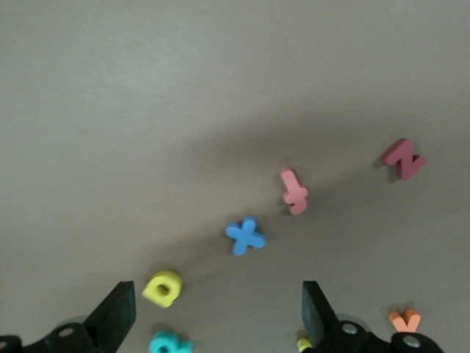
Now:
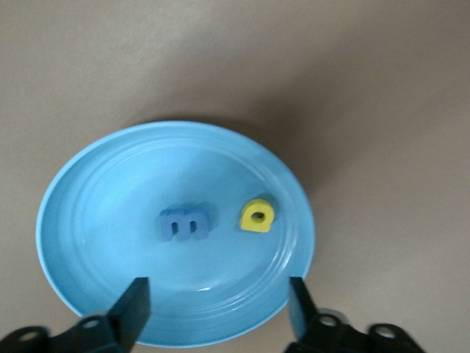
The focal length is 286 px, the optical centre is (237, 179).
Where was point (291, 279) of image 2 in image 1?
on the gripper
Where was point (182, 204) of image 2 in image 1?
out of view
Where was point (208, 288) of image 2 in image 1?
out of view
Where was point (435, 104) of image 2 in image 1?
[94, 246]
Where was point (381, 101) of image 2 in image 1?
[38, 227]
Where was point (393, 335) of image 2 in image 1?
on the gripper
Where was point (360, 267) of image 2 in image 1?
out of view
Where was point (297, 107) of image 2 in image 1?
out of view
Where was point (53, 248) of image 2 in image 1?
out of view
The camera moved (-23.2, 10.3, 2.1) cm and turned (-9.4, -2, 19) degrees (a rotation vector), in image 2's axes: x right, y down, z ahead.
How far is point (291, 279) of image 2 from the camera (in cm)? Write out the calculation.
Same point in image 1: it moves with the camera, so can't triangulate
Estimated depth ≈ 14.9 cm
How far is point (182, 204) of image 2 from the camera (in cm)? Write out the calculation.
Same point in image 1: out of view, so can't triangulate
Estimated depth ≈ 21.4 cm
